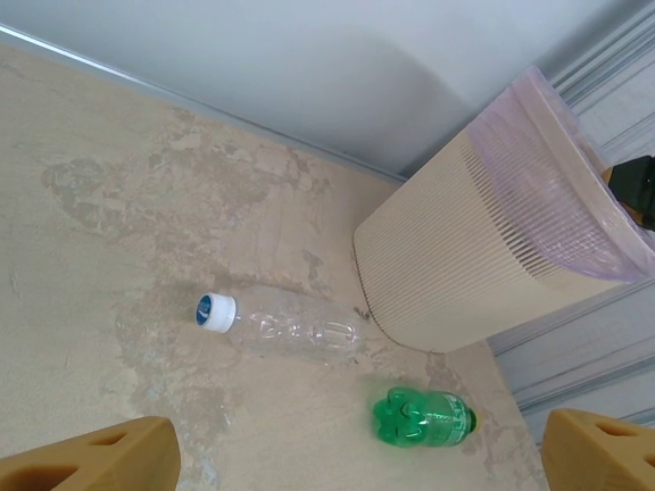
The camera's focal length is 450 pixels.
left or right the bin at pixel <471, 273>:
right
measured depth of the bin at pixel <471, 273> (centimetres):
47.4
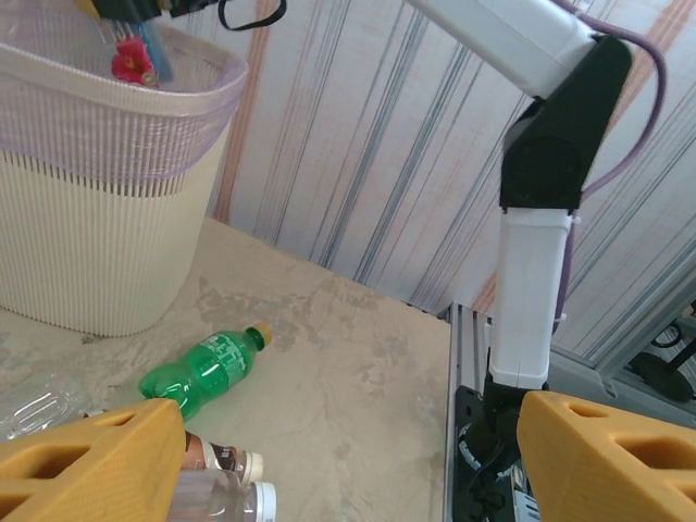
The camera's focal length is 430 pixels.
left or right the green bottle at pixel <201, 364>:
left
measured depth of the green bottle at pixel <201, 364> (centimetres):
43.2
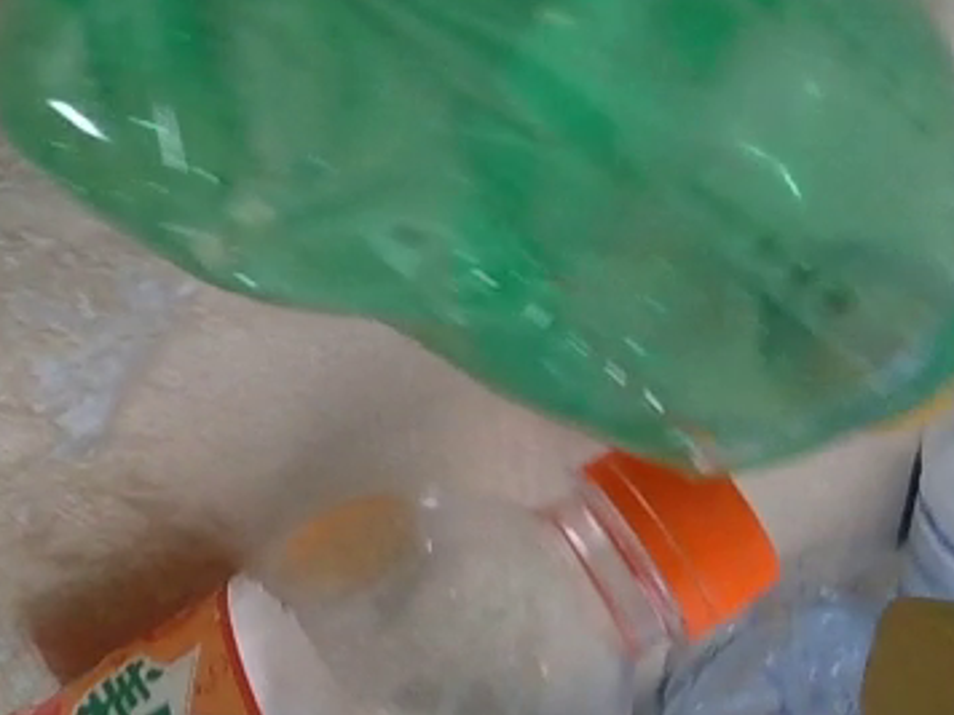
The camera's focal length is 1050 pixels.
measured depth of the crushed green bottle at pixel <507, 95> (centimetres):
7.3
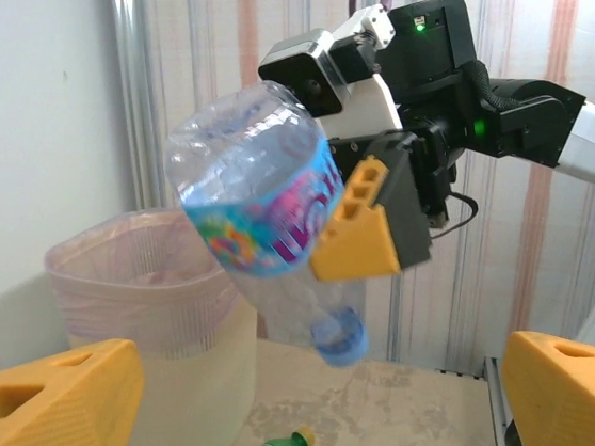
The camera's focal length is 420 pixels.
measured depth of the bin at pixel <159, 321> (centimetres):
48.1
